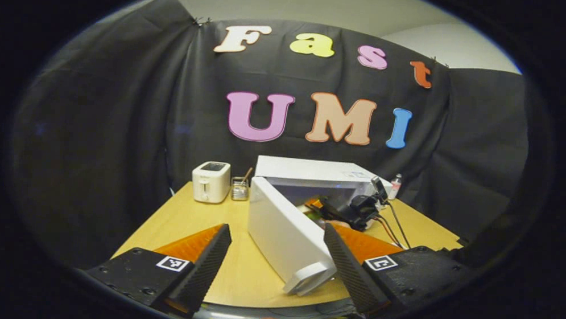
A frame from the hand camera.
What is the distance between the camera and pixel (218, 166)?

77.3 centimeters

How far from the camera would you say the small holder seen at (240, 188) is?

77.8 centimeters

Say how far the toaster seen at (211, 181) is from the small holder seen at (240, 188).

17.2 centimeters

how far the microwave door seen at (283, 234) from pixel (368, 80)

93.0 centimeters

